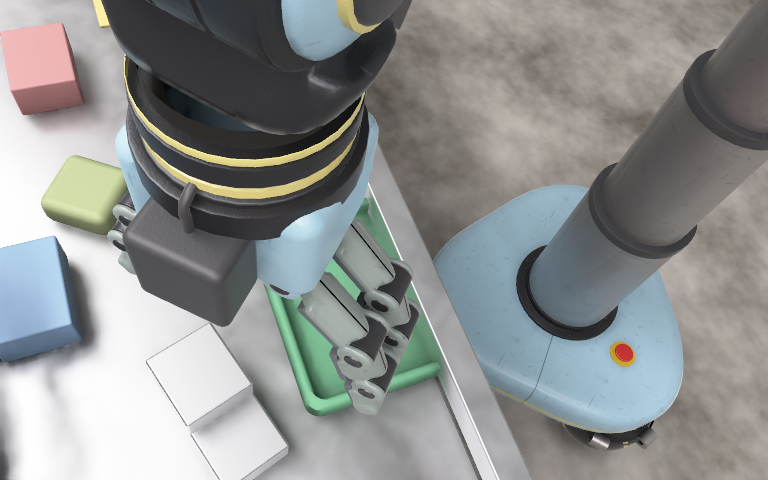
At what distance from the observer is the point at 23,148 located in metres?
0.57

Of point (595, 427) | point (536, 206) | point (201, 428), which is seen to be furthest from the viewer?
point (536, 206)

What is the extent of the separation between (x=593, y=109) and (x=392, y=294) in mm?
1734

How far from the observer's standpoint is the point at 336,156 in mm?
178

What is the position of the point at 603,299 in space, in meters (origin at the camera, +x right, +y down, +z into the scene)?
(0.360, 0.098, 1.092)

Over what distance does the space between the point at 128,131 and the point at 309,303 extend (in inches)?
3.39

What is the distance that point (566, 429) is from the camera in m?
1.33

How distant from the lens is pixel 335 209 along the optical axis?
0.634 ft

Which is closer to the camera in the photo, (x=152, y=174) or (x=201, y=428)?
(x=152, y=174)

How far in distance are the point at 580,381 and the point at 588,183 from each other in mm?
705

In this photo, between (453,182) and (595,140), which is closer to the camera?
(453,182)

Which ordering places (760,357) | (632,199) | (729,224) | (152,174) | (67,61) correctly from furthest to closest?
(729,224) → (760,357) → (632,199) → (67,61) → (152,174)

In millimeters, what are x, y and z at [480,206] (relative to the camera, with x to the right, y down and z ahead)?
(237, -82, 1635)

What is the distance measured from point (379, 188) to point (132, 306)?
216mm

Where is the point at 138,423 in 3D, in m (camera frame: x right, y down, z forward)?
(-0.174, 0.130, 0.472)

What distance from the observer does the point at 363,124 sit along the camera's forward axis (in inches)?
7.82

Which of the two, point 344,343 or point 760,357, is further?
point 760,357

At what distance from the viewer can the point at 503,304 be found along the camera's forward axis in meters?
1.22

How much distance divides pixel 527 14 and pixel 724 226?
835 mm

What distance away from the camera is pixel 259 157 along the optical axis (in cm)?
16.6

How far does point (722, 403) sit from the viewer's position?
1472 millimetres

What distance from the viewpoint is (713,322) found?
5.155 feet

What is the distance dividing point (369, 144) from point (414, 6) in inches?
73.43
